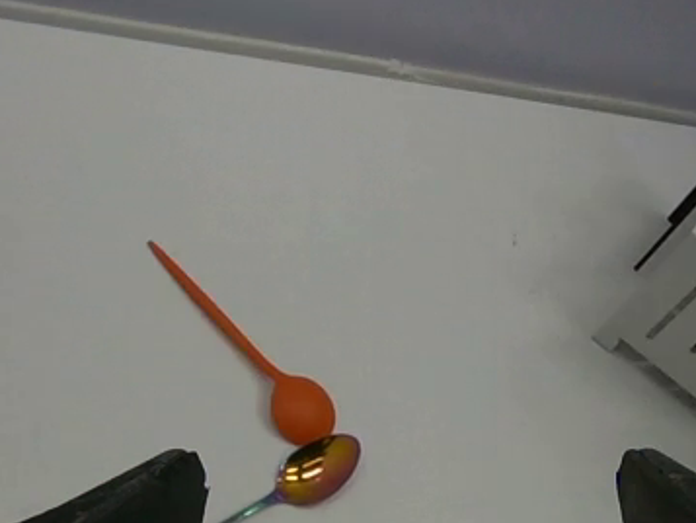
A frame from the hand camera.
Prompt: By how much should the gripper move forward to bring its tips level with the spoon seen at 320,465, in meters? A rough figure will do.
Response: I'd say 0.16 meters.

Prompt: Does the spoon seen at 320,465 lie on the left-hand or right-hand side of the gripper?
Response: I'm going with left.

